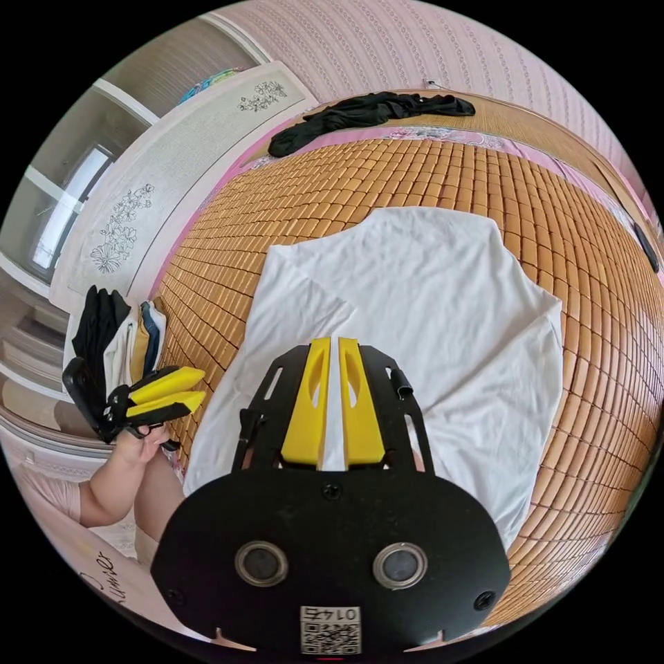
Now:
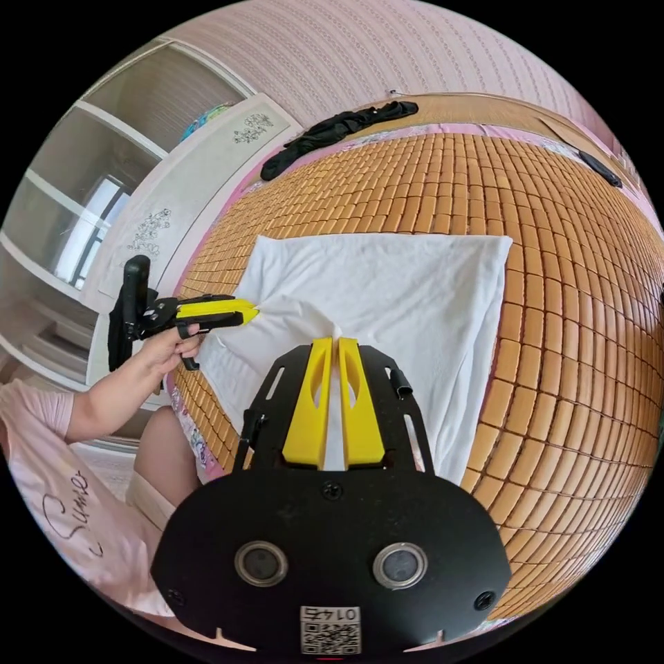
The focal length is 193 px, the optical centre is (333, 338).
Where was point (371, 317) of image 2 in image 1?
[484, 463]
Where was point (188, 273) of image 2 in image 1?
[170, 266]
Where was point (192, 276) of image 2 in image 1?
[175, 270]
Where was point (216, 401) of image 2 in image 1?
hidden
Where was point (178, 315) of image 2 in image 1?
moved
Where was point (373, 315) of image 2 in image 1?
[486, 459]
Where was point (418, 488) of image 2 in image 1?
on the gripper
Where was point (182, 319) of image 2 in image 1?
moved
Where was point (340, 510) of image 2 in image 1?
on the gripper
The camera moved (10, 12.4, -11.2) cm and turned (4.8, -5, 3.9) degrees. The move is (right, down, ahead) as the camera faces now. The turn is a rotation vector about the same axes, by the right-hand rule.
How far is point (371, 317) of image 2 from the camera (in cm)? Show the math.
Same point in image 1: (484, 463)
Lens distortion: too large to triangulate
Estimated depth ~ 20.2 cm
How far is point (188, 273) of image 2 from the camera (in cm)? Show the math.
Same point in image 1: (170, 266)
Lens distortion: too large to triangulate
Estimated depth ~ 73.1 cm
